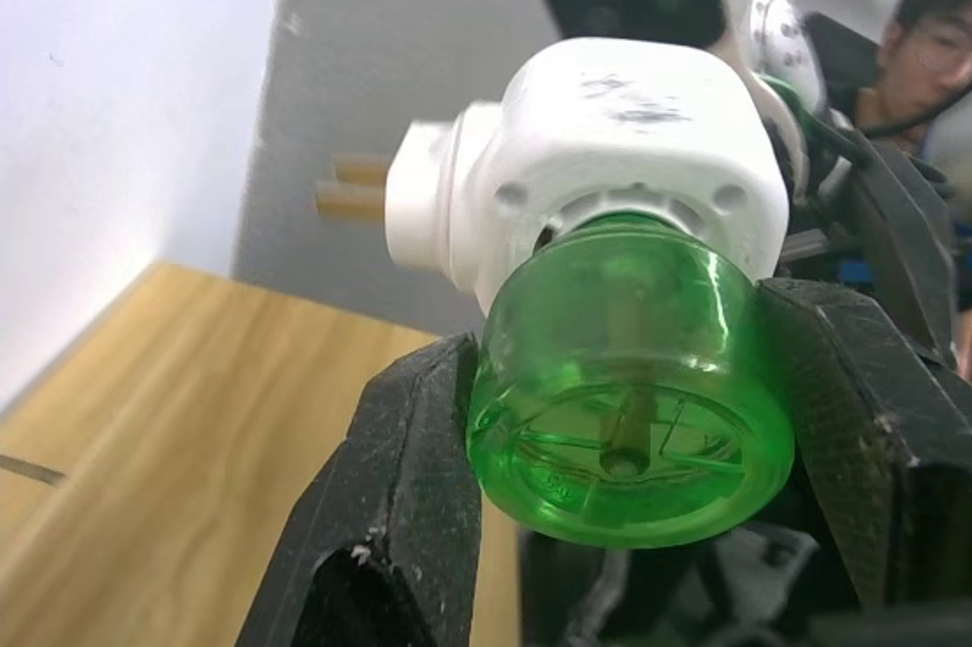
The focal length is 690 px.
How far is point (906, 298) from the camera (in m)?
0.137
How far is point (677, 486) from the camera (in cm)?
10.1
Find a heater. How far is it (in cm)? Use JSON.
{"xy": [616, 160], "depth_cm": 11.0}
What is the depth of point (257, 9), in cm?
48.9
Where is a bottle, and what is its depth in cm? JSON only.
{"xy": [616, 399], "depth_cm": 8.8}
